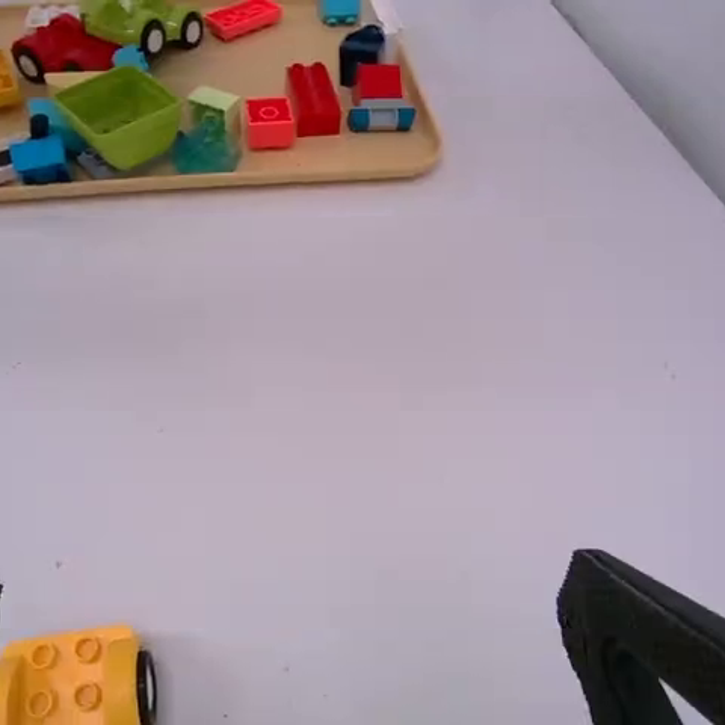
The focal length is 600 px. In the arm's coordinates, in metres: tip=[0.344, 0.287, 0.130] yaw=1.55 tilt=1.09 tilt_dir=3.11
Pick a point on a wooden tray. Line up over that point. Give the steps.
Wooden tray: pixel (249, 177)
Where the gripper would land: (275, 716)
Offset right in the picture ≈ -0.019 m
Offset up in the picture ≈ 0.316 m
Picture right, in the arm's axes = (cos(yaw), sin(yaw)) = (cos(1.55), sin(1.55)) = (0.021, 1.000)
Picture up, in the arm's axes = (-sin(yaw), cos(yaw)) = (-1.000, 0.021)
Move = offset right × picture right + offset up × picture up = -0.019 × (0.021, 1.000) + 0.316 × (-1.000, 0.021) = (-0.316, -0.012) m
New position = tip + move = (0.344, 0.287) + (-0.316, -0.012) = (0.028, 0.275) m
Distance to move = √((-0.316)² + (-0.012)²) = 0.316 m
Lined up to begin with (within 0.02 m)? 0.316 ≥ 0.02, so no
